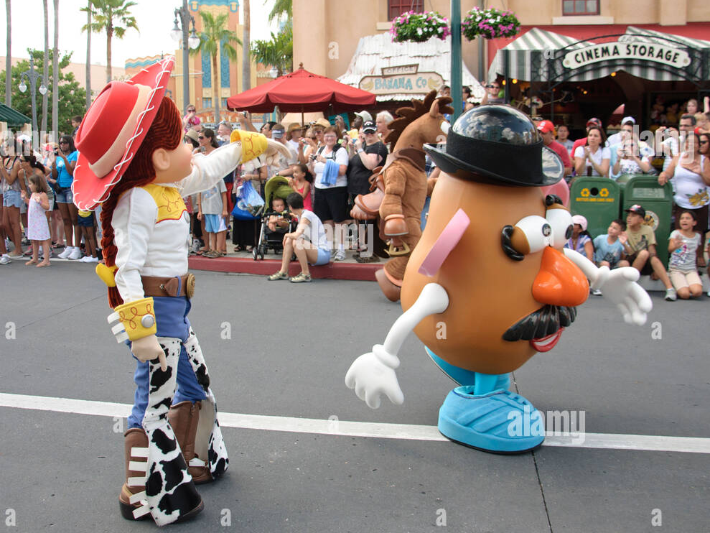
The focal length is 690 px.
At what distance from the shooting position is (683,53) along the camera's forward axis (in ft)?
40.6

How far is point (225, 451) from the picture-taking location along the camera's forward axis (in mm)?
3704

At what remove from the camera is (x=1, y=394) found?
4.88 meters

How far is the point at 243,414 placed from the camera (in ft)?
14.8

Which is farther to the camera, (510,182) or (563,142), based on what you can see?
(563,142)

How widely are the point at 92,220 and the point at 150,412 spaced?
8043 mm

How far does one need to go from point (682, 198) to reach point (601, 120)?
9267mm

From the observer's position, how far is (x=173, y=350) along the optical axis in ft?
10.6

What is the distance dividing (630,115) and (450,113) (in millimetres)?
12605

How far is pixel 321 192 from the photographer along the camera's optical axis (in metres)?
9.97

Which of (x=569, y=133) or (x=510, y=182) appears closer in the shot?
(x=510, y=182)

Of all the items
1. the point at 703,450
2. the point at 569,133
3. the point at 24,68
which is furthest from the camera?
the point at 24,68

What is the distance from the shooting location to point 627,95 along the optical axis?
1697 centimetres

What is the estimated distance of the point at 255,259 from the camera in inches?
384

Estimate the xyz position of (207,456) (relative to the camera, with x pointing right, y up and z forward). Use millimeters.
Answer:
(-769, -987, 3581)

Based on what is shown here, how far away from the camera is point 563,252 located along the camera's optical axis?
4036mm

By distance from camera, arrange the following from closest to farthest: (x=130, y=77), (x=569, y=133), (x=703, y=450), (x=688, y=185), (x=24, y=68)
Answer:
(x=130, y=77) → (x=703, y=450) → (x=688, y=185) → (x=569, y=133) → (x=24, y=68)

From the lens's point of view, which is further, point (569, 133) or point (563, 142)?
point (569, 133)

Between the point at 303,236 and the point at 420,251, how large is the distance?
17.0 feet

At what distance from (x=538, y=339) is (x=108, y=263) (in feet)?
7.41

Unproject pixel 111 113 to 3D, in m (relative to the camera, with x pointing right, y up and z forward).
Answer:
(-1.05, 0.66, 2.98)

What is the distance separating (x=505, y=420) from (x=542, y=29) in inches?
567

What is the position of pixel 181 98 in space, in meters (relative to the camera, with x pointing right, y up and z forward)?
(-14.49, 14.08, 57.80)
